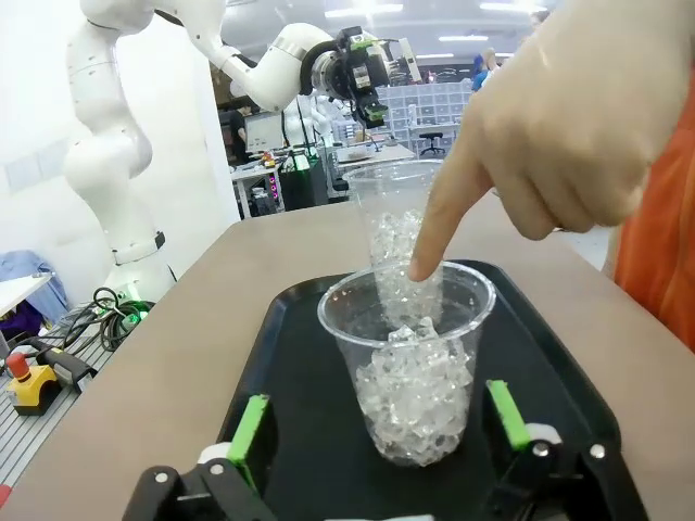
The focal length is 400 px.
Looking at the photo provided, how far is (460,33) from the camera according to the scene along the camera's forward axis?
478.2 cm

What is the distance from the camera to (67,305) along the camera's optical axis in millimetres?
2043

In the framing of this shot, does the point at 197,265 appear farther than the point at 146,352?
Yes

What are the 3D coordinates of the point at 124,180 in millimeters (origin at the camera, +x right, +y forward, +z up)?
(-412, 668, 177)

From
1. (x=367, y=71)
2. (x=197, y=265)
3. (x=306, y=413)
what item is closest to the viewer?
(x=306, y=413)

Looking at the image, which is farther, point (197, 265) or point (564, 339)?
point (197, 265)

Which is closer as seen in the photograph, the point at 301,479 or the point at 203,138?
the point at 301,479

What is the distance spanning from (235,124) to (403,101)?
2.550m

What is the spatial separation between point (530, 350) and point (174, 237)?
72.68 inches

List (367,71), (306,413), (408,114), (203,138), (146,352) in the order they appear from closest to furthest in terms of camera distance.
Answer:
(306,413) < (146,352) < (367,71) < (203,138) < (408,114)

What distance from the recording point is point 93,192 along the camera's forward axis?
2.042 ft

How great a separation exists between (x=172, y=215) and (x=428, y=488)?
6.119 ft

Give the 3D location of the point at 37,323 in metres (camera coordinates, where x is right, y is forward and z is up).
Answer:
(-1.725, 1.782, -0.289)

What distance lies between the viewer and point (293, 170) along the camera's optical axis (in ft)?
9.473

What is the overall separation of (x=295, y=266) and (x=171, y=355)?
23.3 centimetres

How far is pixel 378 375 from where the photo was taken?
176 mm

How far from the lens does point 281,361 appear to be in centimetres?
34.3

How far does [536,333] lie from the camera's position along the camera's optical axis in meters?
0.296

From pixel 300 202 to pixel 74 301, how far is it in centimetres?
178.0

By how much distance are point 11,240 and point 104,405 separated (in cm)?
247.4

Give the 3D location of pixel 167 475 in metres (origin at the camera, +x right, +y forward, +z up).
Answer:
(-0.045, 0.087, -0.052)

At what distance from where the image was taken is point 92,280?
202.6 cm

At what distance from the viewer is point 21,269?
178.1 cm
